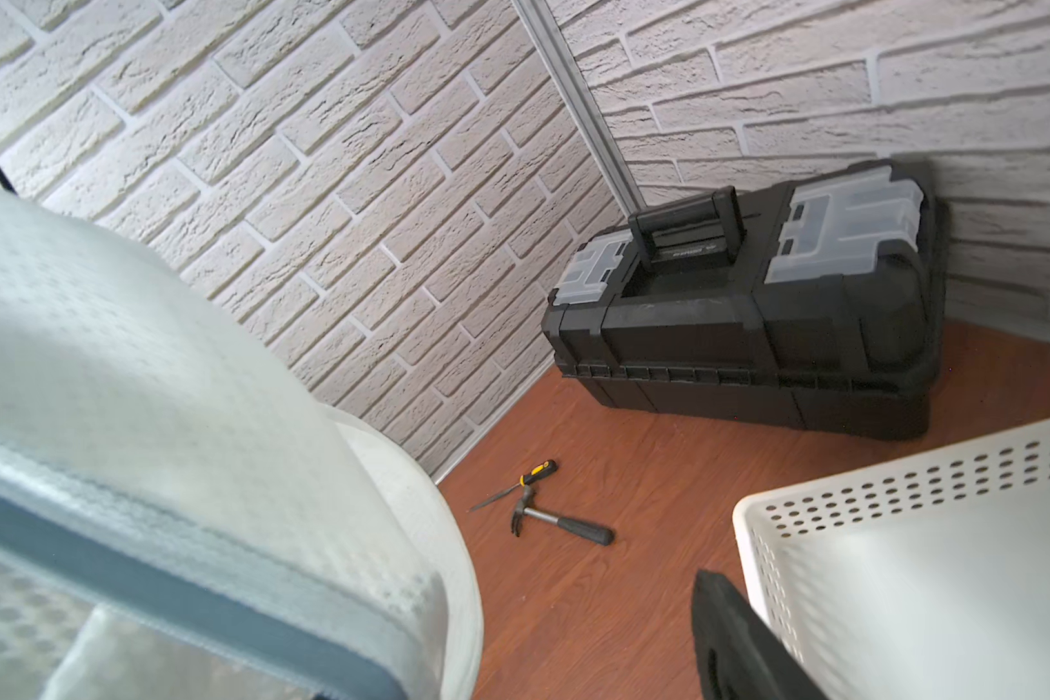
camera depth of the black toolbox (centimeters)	38.1
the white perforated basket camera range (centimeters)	31.8
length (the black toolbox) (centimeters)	40.3
